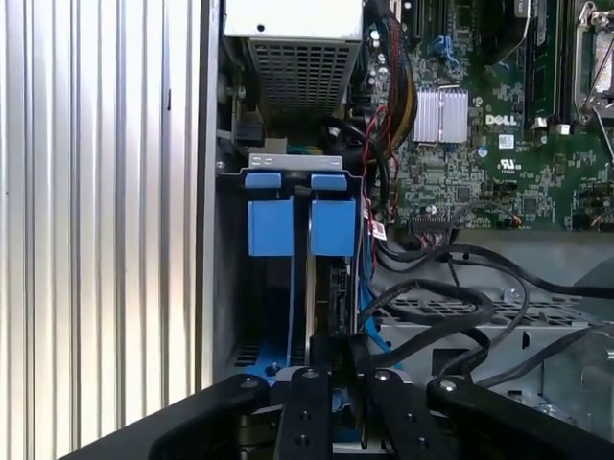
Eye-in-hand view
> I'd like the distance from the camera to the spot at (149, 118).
12.7 in
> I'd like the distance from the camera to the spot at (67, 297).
12.6 in
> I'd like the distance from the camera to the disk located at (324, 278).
7.4 in
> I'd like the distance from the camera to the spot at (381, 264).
13.0 in
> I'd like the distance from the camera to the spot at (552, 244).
13.3 in
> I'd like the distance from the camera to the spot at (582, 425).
8.1 in
